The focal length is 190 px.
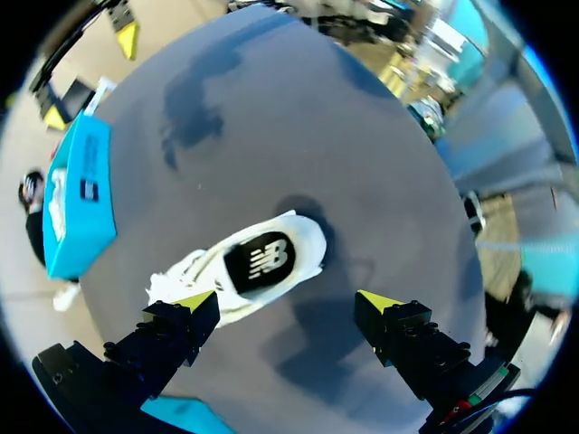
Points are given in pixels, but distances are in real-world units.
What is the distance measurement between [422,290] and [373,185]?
19.0cm

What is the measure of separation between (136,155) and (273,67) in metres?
0.352

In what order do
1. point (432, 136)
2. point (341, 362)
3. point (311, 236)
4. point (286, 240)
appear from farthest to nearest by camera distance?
point (432, 136), point (341, 362), point (286, 240), point (311, 236)

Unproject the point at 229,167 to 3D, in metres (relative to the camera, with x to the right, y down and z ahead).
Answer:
(-0.091, -0.084, 0.282)

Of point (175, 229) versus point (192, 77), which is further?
point (192, 77)

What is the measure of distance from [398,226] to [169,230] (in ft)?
1.202

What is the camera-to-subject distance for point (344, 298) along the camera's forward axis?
249 mm

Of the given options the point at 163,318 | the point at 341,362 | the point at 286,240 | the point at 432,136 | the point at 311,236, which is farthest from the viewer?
the point at 432,136

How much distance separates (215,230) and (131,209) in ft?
0.701

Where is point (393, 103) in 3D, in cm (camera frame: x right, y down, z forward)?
(20.0, -22.4, 27.2)

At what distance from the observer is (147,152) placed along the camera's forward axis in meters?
0.303

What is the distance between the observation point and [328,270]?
255 mm

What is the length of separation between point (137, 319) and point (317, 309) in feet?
1.210

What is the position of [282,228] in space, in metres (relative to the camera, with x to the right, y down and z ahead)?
(-0.005, 0.006, 0.174)

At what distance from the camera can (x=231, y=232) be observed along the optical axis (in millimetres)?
271

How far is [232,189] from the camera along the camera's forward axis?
0.278 metres

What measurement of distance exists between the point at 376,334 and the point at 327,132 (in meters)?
0.281

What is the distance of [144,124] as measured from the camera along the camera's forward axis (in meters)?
0.316

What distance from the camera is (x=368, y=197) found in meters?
0.260

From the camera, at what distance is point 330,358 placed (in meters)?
0.239

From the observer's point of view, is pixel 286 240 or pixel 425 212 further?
pixel 425 212

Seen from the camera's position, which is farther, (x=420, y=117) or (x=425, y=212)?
(x=420, y=117)

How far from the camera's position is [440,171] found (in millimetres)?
253
